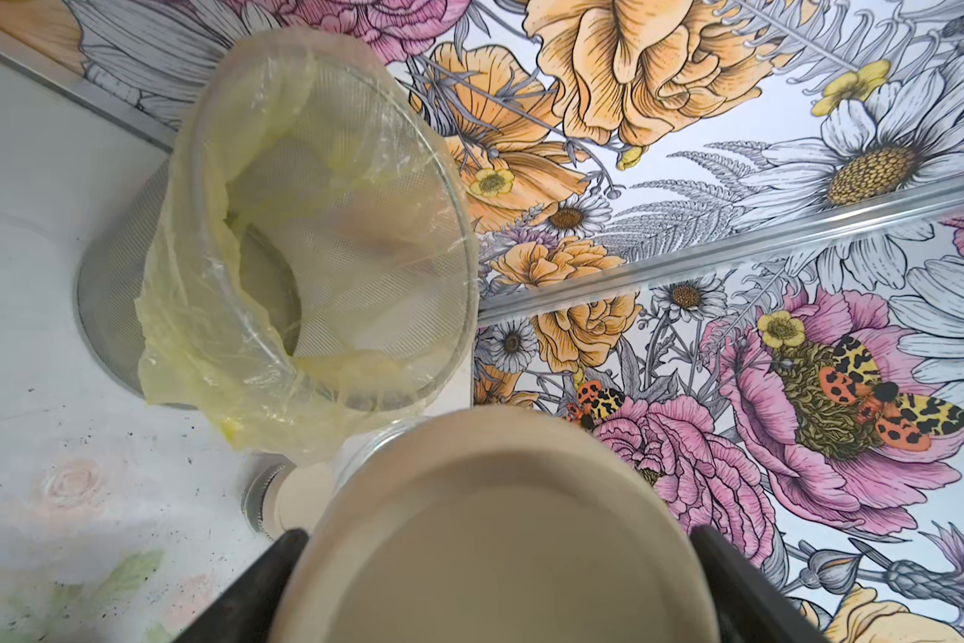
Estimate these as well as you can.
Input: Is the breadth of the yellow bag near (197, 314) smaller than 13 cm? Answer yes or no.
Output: no
